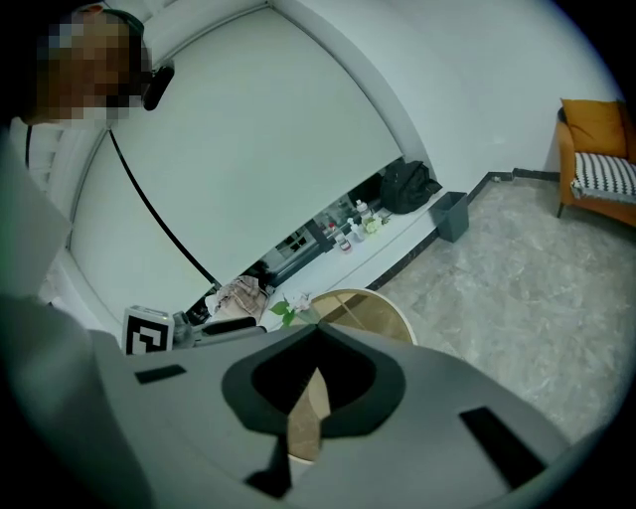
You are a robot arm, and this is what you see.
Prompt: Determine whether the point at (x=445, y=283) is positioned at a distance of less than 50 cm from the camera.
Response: No.

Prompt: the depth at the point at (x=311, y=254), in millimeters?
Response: 1189 mm.

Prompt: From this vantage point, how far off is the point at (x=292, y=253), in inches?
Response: 52.9 in.

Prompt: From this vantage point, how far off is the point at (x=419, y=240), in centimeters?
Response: 100.2 cm.

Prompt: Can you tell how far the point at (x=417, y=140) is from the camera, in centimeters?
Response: 76.8 cm.

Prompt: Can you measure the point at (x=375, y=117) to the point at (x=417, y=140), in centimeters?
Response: 34.6 cm.

